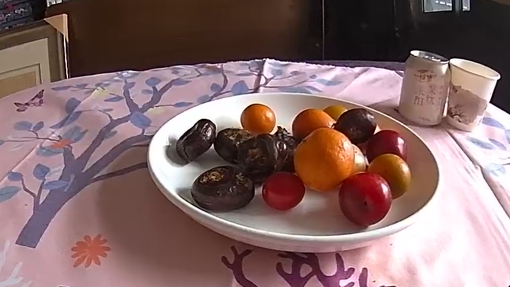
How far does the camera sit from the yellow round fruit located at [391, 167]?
25.8 cm.
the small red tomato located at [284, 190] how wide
3.1 cm.
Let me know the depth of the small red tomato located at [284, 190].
25.9 cm.
